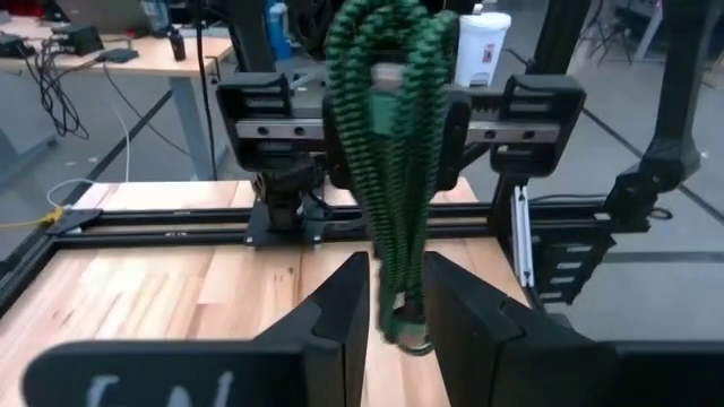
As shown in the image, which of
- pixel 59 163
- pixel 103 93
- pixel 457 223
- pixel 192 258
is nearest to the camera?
pixel 192 258

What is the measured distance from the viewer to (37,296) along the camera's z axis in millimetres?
513

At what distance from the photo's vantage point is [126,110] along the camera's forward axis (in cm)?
293.0

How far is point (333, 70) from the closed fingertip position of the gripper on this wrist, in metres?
0.061

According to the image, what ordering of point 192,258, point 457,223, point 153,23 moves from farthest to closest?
point 153,23
point 457,223
point 192,258

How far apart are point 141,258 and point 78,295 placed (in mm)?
93

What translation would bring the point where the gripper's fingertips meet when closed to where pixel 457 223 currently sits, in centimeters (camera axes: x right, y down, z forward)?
(15.3, 0.9, 53.4)

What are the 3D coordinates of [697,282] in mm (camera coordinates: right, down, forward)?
(1583, 357, 1726)

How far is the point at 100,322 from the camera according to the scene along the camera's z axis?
484mm

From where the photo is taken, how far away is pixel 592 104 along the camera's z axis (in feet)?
10.950

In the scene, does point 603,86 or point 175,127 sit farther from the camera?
point 603,86

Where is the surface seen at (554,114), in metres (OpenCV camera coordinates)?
(0.099, -0.048, 0.190)

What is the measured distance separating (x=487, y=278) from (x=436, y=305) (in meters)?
0.509

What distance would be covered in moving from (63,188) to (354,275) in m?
2.756

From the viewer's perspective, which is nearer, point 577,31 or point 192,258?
point 577,31

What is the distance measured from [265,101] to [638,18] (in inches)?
233.47

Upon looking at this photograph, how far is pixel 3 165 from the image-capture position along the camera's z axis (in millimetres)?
2215

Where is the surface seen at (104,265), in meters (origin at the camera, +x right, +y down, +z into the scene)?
(-0.403, 0.090, 0.562)

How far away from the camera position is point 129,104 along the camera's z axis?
2822mm

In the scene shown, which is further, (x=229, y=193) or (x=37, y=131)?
(x=37, y=131)

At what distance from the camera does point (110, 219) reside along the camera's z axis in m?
0.622

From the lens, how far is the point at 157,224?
24.66 inches

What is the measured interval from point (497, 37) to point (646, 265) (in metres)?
2.409

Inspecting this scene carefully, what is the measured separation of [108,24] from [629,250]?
284.3 centimetres

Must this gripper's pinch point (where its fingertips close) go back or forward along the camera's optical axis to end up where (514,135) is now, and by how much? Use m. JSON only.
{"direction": "forward", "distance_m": 0.083}

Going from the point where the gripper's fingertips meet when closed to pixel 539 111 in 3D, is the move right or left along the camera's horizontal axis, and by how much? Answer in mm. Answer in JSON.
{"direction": "right", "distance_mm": 81}

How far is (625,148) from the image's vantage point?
2.727 m
